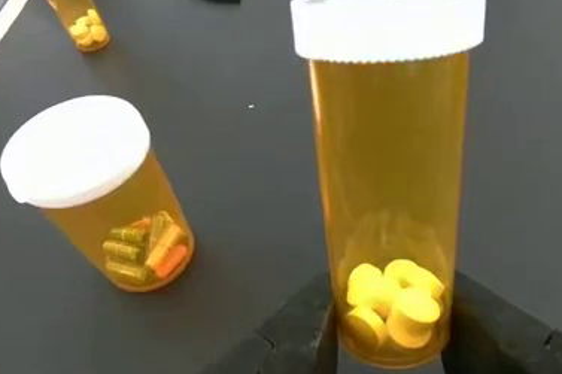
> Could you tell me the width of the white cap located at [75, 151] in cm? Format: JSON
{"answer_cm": 4.4}
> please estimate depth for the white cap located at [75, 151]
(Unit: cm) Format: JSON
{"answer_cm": 15.3}
